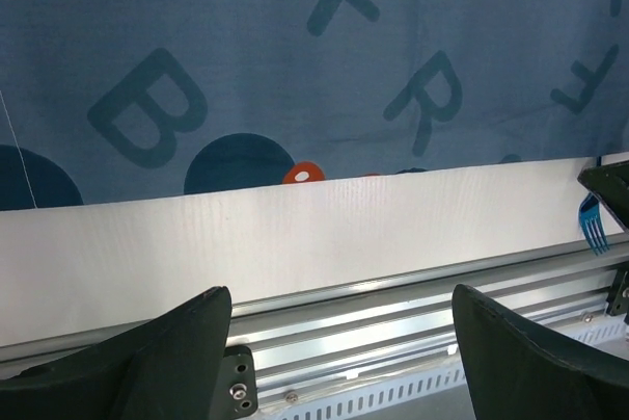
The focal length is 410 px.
The lateral correction needed for the fork seen at (589, 209) is to the right.
